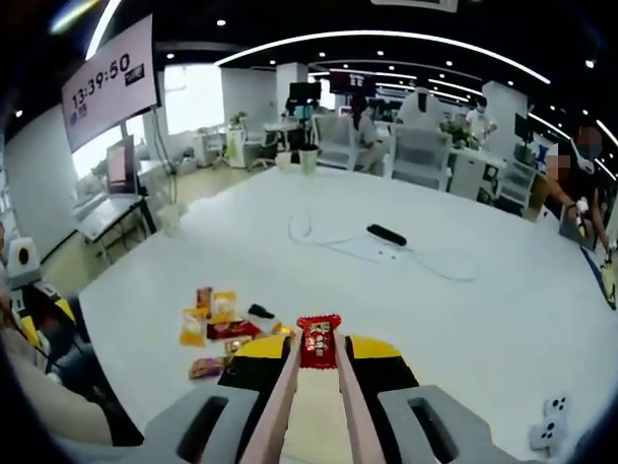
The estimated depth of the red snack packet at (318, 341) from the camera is 12 cm.
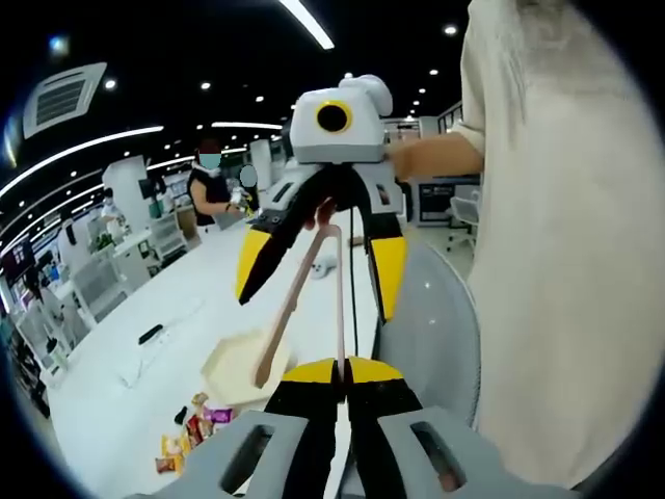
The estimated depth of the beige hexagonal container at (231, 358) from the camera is 44 cm.
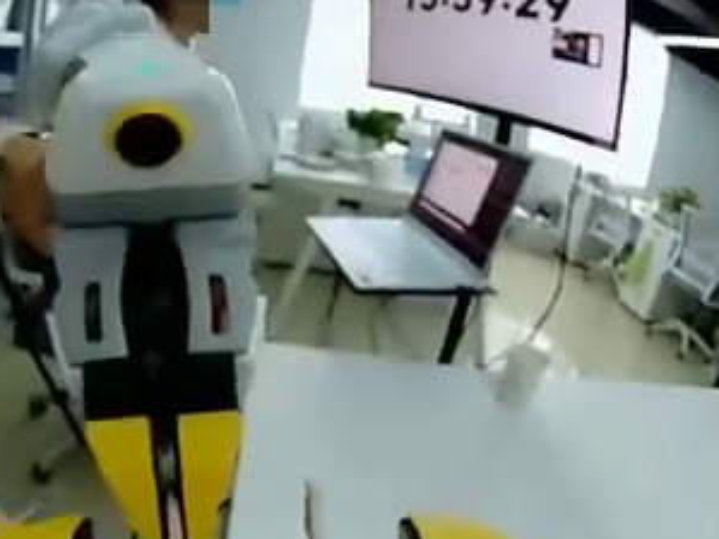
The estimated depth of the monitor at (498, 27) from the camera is 79 cm.
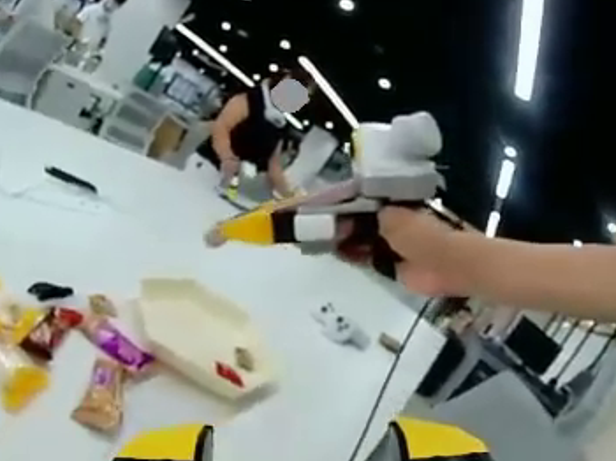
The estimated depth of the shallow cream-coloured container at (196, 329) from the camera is 46 cm.
